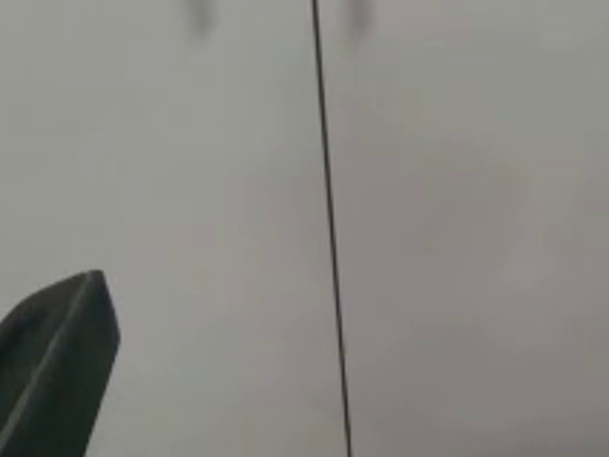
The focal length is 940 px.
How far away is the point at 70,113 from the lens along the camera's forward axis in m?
0.54

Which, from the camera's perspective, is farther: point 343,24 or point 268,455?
point 268,455

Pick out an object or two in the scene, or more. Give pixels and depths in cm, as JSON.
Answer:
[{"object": "cabinet doors", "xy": [340, 99], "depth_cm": 51.9}]

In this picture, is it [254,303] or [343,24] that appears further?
[254,303]

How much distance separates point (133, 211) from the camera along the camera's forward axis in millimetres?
580

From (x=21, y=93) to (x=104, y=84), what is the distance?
0.158 feet

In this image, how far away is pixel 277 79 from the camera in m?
0.52

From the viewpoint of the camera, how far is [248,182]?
1.830 feet

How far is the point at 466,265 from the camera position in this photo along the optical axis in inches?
22.77

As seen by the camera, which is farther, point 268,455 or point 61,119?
point 268,455

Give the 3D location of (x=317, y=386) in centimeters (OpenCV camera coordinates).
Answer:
(1.0, 11.2, 65.7)

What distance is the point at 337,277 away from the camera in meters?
0.59

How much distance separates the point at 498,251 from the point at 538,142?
80mm

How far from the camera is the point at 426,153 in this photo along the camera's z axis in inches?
20.99

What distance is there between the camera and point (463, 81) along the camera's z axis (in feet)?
1.66

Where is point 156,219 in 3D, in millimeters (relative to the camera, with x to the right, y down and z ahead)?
(-88, -4, 581)

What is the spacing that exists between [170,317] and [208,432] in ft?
0.38

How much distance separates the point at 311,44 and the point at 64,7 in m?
0.13
